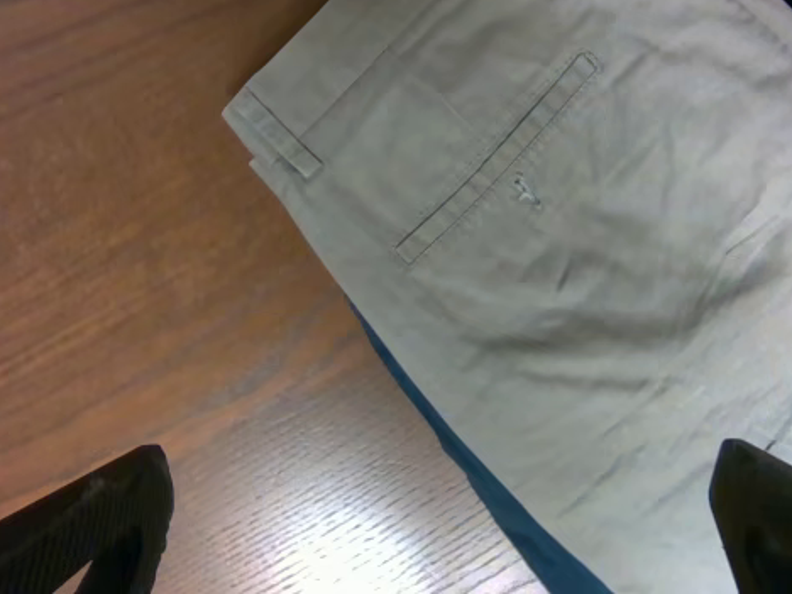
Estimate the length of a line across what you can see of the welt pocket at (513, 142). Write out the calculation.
Physical size: about 13.7 cm
Opposite edges: (403, 259), (594, 58)
Size in the image = sqrt((594 - 403)^2 + (259 - 58)^2) = 277 px
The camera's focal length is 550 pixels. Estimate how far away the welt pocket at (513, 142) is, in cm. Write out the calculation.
Depth = focal length * physical size / size in the image = 550 * 13.7 / 277 = 27.2 cm
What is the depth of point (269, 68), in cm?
25.9
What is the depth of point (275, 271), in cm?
29.1
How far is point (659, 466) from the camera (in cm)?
29.8
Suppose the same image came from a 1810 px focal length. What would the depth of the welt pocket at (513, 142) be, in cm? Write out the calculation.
Depth = focal length * physical size / size in the image = 1810 * 13.7 / 277 = 89.5 cm
